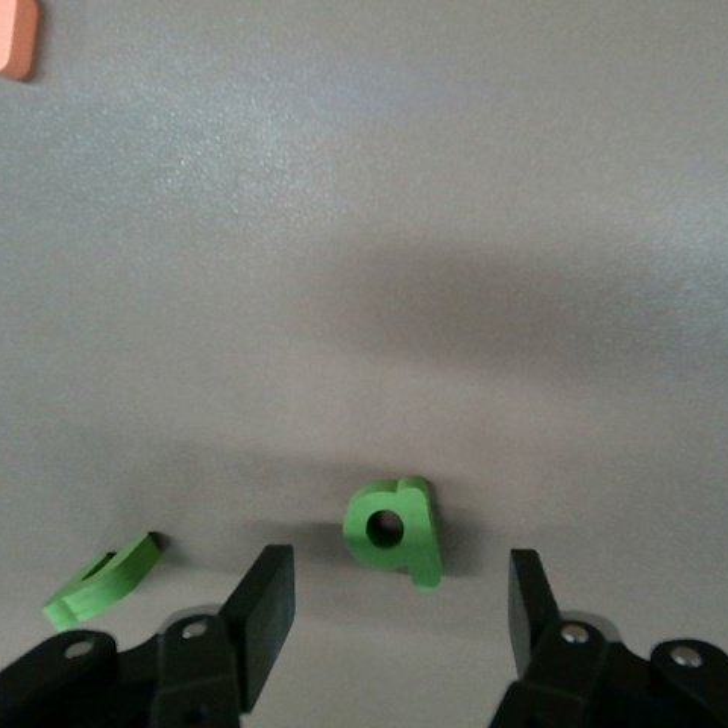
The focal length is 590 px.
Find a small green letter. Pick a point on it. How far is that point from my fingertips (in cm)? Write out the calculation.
Where the fingertips would meet: at (400, 592), depth ≈ 16.4 cm
Small green letter: at (407, 545), depth ≈ 16.2 cm
Forward = object depth − fingertip depth = 16.2 − 16.4 = -0.2 cm
Right of the fingertips ≈ 0.2 cm
Down from the fingertips ≈ -1.4 cm
Distance = √(forward² + right² + down²) = √((-0.2)² + 0.2² + (-1.4)²) = 1.4 cm
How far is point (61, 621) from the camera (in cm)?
14.9
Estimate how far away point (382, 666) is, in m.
0.181
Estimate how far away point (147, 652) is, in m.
0.114
